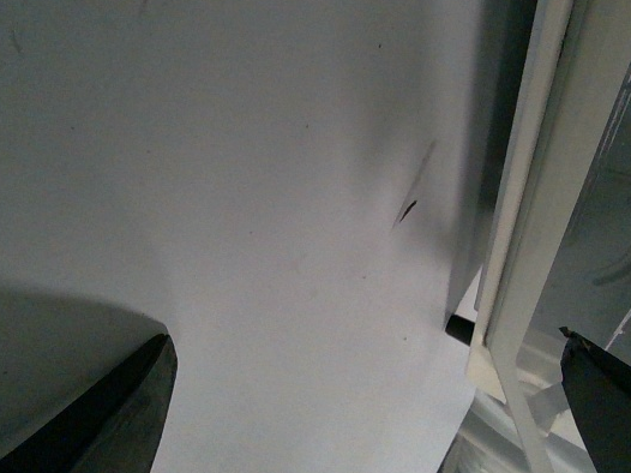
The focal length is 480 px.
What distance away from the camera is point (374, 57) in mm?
126

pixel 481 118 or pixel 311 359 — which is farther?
pixel 481 118

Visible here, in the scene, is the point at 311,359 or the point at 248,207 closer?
the point at 248,207

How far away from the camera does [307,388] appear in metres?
0.173

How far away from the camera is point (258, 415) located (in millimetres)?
149

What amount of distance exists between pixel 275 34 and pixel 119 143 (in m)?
0.038

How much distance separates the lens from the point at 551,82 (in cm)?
16.9

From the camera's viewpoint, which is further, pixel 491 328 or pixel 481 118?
pixel 491 328

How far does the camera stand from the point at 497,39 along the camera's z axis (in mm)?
203

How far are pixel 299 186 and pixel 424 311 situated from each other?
7.23 inches

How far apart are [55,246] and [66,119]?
0.019 metres

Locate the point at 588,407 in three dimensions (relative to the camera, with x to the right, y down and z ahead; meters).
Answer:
(0.052, 0.033, 0.091)

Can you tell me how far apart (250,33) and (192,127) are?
0.80 inches

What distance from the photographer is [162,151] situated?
8.0 cm

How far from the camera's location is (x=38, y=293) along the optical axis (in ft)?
0.236

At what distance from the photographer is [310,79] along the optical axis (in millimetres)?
106

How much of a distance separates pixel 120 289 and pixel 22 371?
1.9cm

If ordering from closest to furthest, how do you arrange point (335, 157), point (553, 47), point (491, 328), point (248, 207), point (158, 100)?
1. point (158, 100)
2. point (248, 207)
3. point (335, 157)
4. point (553, 47)
5. point (491, 328)

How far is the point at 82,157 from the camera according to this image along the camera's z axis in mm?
69

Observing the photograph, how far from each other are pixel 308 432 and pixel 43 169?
0.159 metres

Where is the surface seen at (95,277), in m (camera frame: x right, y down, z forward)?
(-0.037, 0.007, 0.079)

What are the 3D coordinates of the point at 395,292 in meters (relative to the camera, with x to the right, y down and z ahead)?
(0.036, 0.025, 0.217)

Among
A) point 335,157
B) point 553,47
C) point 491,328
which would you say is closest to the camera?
point 335,157
